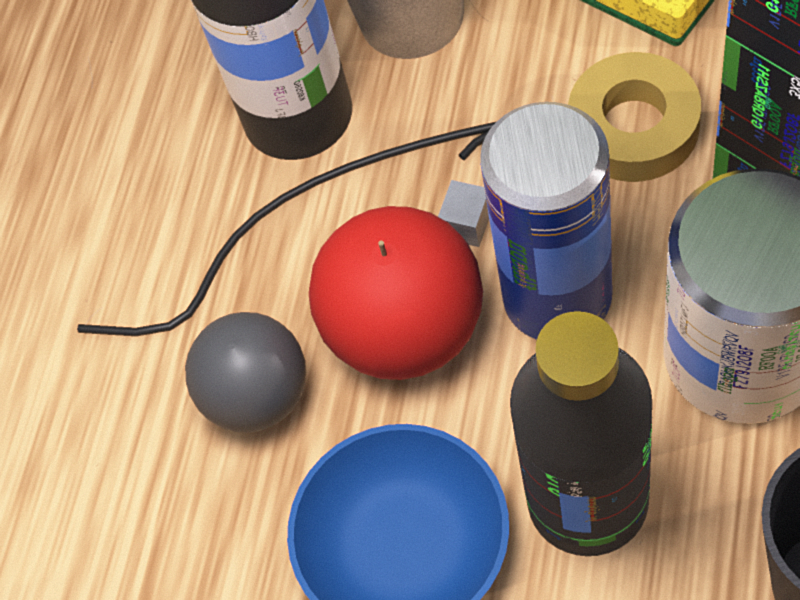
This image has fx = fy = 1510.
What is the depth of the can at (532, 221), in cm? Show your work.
Real size ≈ 5.1 cm
Edge pixels: (491, 228), (610, 209)
Size in the image = √((610 - 491)² + (228 - 209)²) = 121 px
Depth = focal length · real size / size in the image = 1510 · 5.1 / 121 = 63.6 cm
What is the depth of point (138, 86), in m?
0.834
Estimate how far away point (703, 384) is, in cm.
67.2
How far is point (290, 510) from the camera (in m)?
0.708
